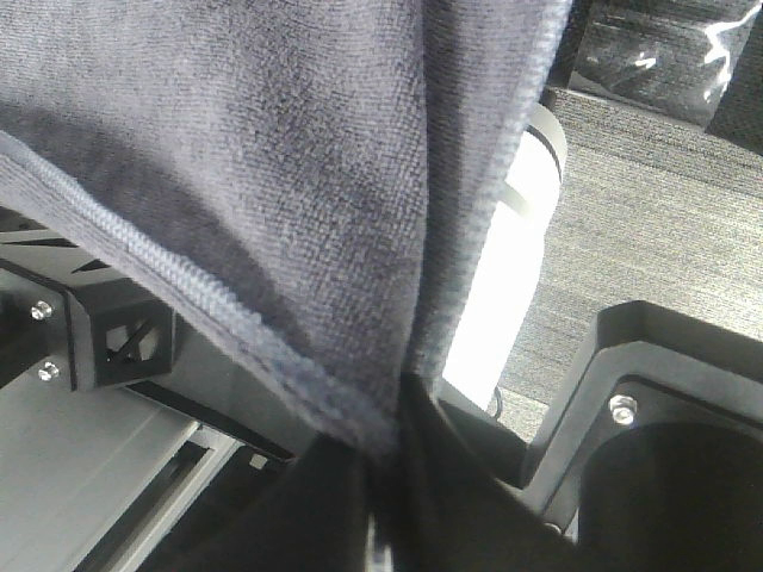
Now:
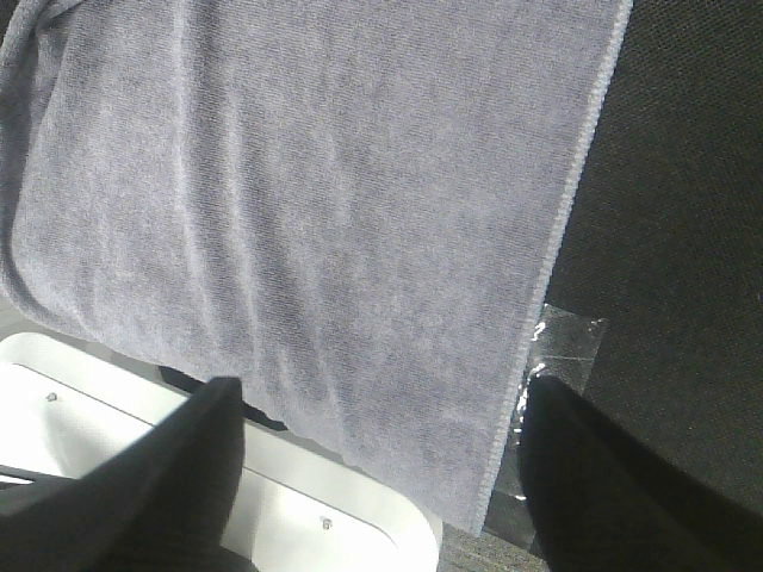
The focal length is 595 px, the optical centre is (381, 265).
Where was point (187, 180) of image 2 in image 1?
out of view
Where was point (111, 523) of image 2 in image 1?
on the gripper
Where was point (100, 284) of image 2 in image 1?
out of view
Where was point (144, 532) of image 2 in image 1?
on the gripper
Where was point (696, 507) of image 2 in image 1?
on the gripper
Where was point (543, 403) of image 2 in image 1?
on the gripper
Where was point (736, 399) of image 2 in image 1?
out of view
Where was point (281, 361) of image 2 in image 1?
out of view
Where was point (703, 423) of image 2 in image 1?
out of view
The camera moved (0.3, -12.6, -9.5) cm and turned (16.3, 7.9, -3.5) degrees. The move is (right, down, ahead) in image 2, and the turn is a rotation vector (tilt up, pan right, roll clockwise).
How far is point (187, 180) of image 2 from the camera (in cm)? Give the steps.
In image 1: out of view, so can't triangulate
Depth: about 30.3 cm
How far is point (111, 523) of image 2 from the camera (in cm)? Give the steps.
In image 1: it moves with the camera, so can't triangulate
Depth: about 6.9 cm
